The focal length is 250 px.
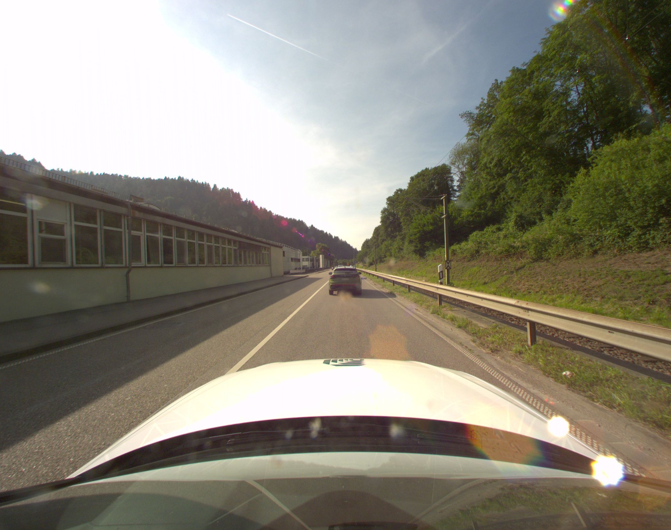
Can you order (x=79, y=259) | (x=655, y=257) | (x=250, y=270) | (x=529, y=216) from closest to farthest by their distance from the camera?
(x=79, y=259)
(x=655, y=257)
(x=250, y=270)
(x=529, y=216)

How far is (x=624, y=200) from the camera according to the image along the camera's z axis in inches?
506

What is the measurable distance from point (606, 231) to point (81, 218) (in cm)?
2450

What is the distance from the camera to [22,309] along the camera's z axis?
7.06 meters

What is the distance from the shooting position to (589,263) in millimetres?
13721

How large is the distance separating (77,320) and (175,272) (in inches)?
282

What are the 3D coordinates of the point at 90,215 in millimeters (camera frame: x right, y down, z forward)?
(-10276, -1942, 10336)

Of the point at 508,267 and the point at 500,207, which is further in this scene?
the point at 500,207

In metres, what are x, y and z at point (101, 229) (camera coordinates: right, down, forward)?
(-8.88, -1.26, 9.32)

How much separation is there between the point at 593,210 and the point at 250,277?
25190 millimetres

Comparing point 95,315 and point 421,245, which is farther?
point 421,245

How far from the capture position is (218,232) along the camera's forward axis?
18115 mm

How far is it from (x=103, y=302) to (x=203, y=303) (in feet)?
11.4

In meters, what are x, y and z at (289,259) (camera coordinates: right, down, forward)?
(-14.55, -1.01, 72.12)

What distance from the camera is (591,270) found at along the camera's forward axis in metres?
12.7

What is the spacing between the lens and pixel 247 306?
31.0 feet

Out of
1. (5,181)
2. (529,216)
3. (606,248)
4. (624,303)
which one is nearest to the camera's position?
(5,181)

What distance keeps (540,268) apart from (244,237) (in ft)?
75.8

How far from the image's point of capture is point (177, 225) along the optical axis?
13404 mm

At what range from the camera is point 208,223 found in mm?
17470

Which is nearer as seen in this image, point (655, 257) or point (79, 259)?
point (79, 259)

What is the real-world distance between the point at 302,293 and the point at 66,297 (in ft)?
29.0

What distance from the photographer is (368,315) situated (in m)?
7.57
